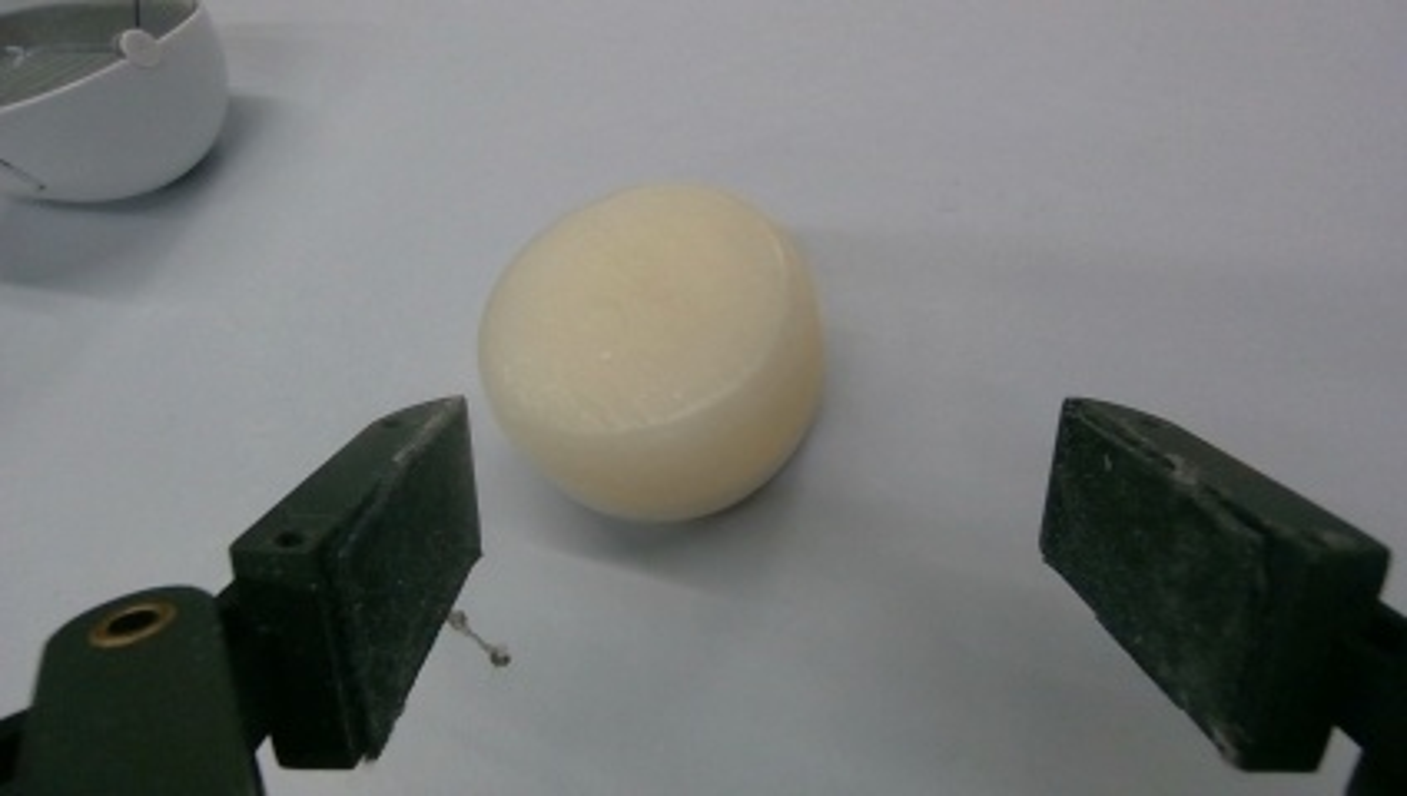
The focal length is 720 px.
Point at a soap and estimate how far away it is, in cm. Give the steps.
Location: (655, 349)
Edges: (504, 433), (810, 280)
Size in the image = √((810 - 504)² + (433 - 280)²) = 342 px
Physical size ≈ 6.2 cm
Depth = focal length · physical size / size in the image = 720 · 6.2 / 342 = 13.1 cm
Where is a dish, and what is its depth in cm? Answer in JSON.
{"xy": [104, 87], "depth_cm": 20.2}
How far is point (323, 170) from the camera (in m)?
0.234
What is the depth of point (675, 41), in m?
0.221
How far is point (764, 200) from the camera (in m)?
0.180
